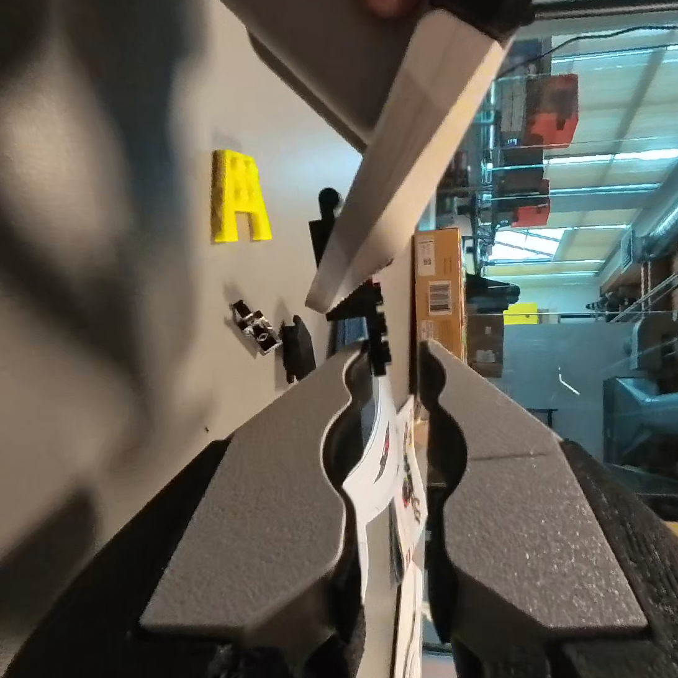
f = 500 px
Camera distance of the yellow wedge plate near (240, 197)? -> Roughly 15 cm.
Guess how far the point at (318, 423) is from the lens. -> 10 cm, roughly.
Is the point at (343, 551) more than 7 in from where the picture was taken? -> no
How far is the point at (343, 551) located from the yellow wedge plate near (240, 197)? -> It comes to 11 cm.
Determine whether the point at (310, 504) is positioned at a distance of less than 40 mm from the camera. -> no
